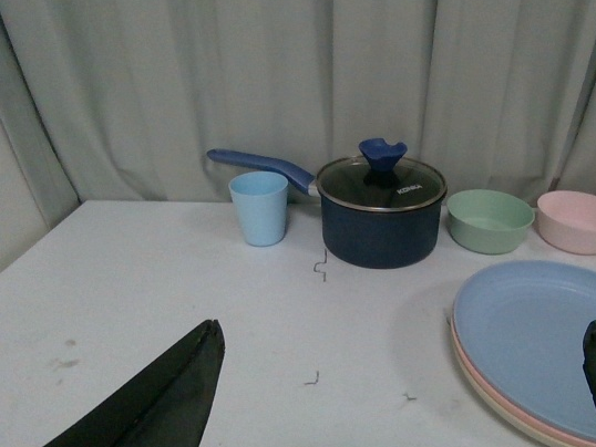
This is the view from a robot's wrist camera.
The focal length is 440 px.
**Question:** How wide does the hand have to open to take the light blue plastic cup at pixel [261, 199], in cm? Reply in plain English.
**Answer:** In reality, the light blue plastic cup at pixel [261, 199] is 6.4 cm wide.

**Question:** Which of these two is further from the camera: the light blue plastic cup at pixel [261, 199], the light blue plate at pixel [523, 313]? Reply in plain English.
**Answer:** Of the light blue plastic cup at pixel [261, 199] and the light blue plate at pixel [523, 313], the one with the larger depth is the light blue plastic cup.

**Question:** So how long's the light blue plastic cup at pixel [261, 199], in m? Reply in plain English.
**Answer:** The longest measurement of the light blue plastic cup at pixel [261, 199] is around 0.101 m.

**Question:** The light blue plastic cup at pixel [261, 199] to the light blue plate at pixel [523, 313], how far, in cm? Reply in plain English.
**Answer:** Measured point to point, the light blue plastic cup at pixel [261, 199] and the light blue plate at pixel [523, 313] are 33.0 cm apart.

